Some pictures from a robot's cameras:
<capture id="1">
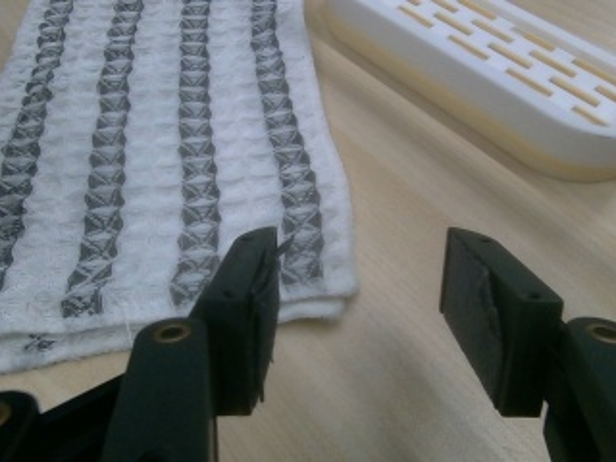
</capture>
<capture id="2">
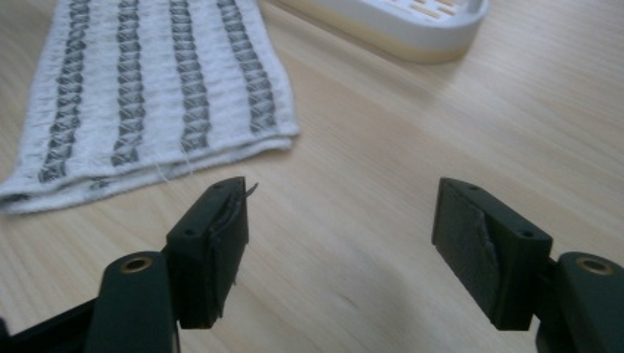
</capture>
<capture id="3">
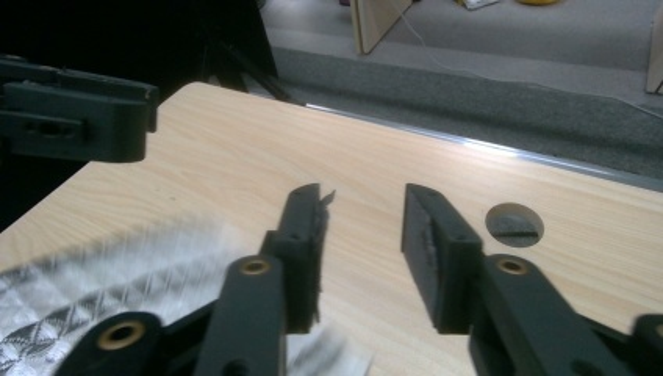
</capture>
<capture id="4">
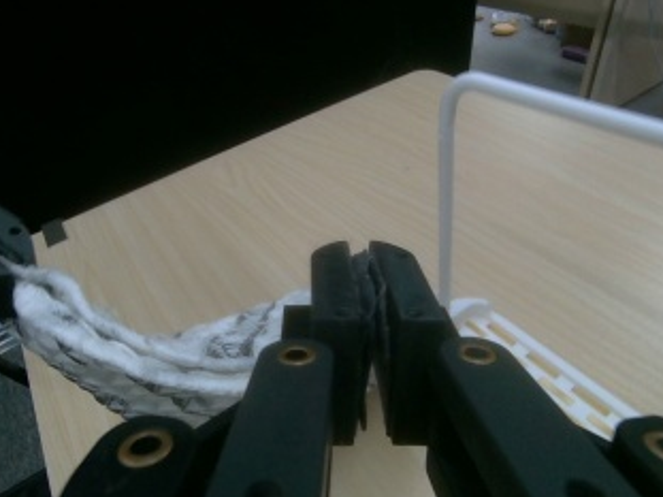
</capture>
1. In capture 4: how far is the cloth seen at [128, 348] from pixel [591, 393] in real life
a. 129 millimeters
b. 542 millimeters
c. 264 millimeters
c.
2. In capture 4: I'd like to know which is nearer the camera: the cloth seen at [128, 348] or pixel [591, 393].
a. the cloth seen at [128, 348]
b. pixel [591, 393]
a.
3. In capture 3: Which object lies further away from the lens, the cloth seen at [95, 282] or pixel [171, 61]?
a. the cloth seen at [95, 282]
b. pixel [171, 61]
b.
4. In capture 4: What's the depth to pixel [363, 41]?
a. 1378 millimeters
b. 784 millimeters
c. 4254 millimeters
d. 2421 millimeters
a.
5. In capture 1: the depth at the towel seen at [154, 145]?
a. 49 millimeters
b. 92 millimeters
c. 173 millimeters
c.
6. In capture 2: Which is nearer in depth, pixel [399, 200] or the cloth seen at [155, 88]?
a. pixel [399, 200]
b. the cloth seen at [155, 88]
a.
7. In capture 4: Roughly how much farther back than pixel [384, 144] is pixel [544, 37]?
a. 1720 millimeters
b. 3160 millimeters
a.
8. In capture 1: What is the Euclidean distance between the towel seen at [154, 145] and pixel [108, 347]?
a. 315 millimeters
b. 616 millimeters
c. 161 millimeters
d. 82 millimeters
d.
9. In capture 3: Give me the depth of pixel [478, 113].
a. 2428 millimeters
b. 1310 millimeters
b.
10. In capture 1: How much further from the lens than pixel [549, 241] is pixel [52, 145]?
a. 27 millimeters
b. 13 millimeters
a.
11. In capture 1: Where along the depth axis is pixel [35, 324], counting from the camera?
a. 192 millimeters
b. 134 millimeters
b.
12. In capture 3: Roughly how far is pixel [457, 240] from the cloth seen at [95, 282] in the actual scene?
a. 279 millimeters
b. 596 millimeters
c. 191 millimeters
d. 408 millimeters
d.
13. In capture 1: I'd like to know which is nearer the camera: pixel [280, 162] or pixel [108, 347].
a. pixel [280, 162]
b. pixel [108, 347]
b.
